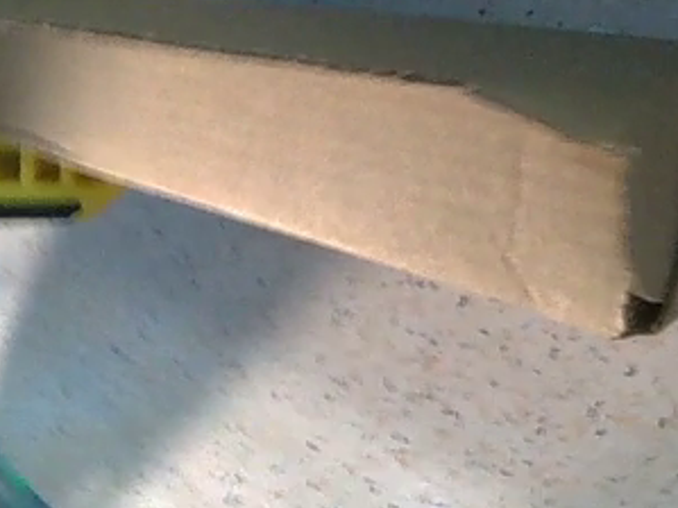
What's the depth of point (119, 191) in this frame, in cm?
25.3 cm
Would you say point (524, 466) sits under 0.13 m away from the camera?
no
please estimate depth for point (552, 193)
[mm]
124 mm
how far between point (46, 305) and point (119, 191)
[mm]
191 mm
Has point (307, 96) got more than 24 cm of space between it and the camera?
no
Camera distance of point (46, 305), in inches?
16.6 in
